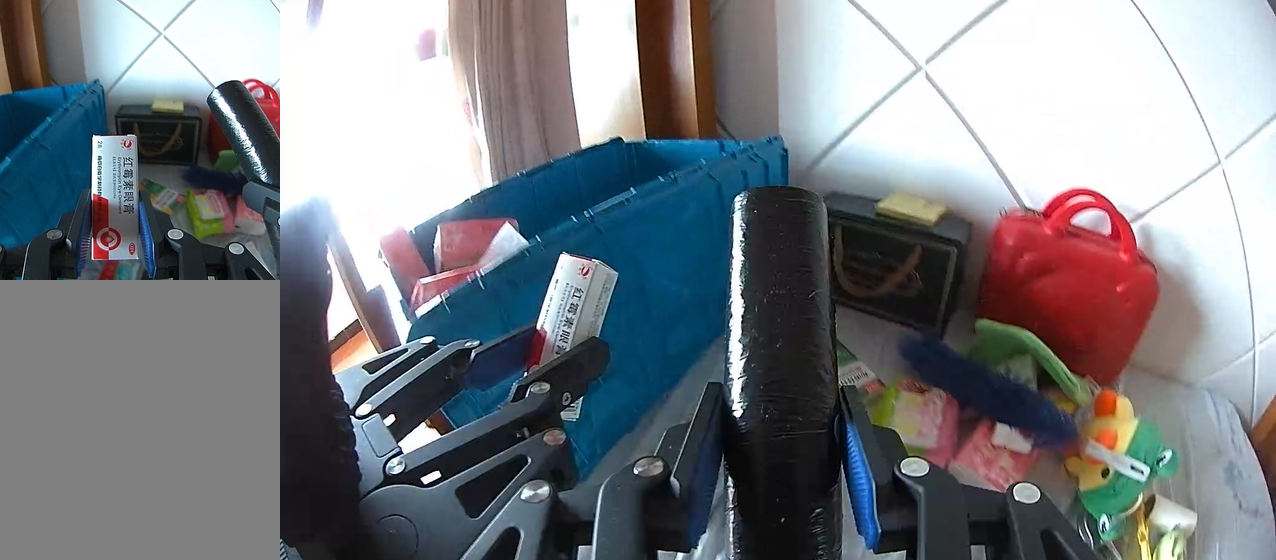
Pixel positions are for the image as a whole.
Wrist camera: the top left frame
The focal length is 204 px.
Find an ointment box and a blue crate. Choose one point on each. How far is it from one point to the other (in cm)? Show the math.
Ointment box: pixel (115, 197), depth ≈ 10.5 cm
Blue crate: pixel (40, 161), depth ≈ 24.4 cm
Difference in the image plane ≈ 9.4 cm
Depth difference = 24.4 - 10.5 = 13.9 cm
Distance = sqrt(difference in the image plane^2 + depth difference^2) = sqrt(9.4^2 + 13.9^2) = 16.8 cm
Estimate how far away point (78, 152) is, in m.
0.363
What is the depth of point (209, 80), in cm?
64.3
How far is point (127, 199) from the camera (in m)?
0.106
